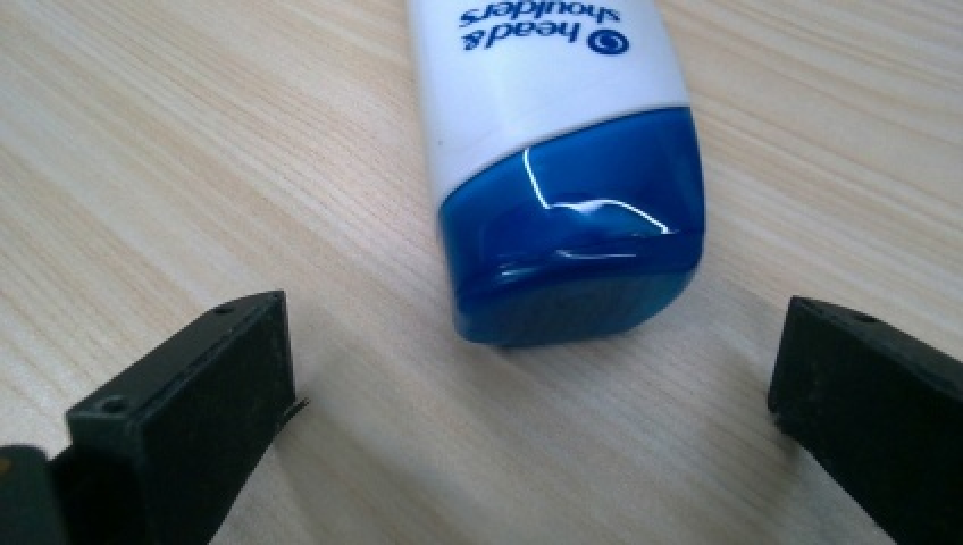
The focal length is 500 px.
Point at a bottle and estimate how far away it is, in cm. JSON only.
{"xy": [564, 146], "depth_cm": 8.0}
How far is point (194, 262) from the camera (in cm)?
10.9
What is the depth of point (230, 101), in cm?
13.1
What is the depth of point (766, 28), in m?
0.144
